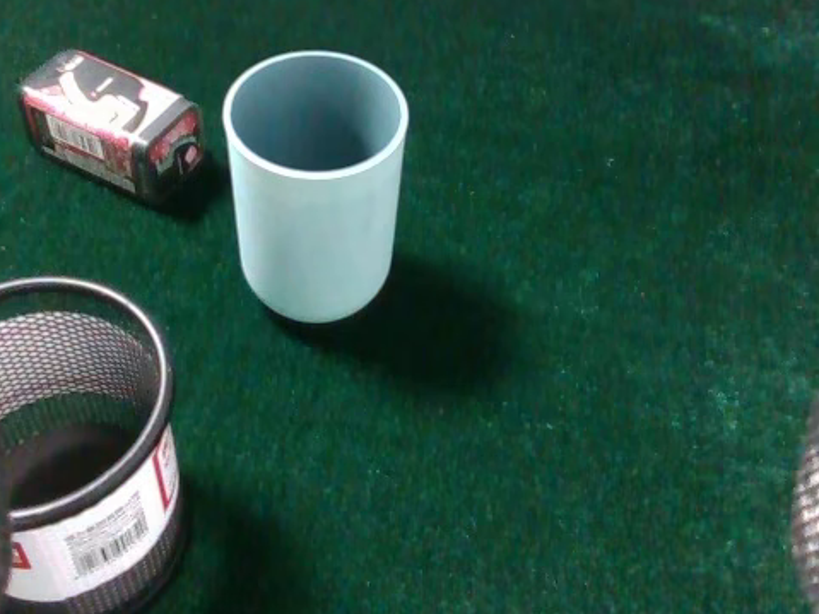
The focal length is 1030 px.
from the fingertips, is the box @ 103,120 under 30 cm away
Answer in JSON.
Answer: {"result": false}
